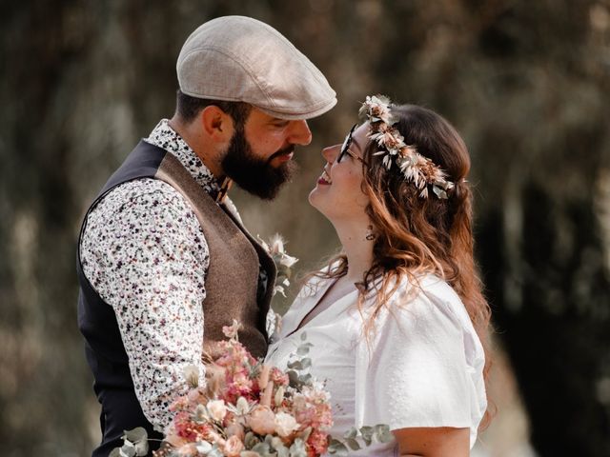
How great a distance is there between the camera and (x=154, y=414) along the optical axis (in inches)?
182

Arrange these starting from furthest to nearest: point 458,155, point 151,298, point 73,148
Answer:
point 73,148, point 458,155, point 151,298

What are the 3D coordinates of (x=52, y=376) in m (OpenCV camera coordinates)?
(-1.13, 0.66, 9.94)

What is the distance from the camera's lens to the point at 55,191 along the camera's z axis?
10.2 m

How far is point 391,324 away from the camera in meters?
4.95

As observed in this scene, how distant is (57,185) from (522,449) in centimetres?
629

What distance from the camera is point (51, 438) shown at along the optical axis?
32.9ft

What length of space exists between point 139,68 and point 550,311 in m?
3.19

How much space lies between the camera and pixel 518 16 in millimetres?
10656

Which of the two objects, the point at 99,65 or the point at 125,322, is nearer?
the point at 125,322

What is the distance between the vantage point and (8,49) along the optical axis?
396 inches

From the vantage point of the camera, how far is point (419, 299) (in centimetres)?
501

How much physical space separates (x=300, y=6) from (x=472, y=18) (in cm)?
89

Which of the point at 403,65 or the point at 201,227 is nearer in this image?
the point at 201,227

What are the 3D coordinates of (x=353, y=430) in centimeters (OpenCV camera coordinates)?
(10, 41, 449)

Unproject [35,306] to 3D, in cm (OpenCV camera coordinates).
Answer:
(-121, 35, 1003)

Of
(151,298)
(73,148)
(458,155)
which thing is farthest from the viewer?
(73,148)

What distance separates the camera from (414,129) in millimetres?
5516

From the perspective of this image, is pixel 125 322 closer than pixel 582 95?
Yes

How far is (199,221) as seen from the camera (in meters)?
4.97

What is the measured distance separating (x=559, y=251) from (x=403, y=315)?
269 inches

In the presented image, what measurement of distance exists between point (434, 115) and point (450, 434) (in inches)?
41.3

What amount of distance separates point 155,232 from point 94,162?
4.92 meters
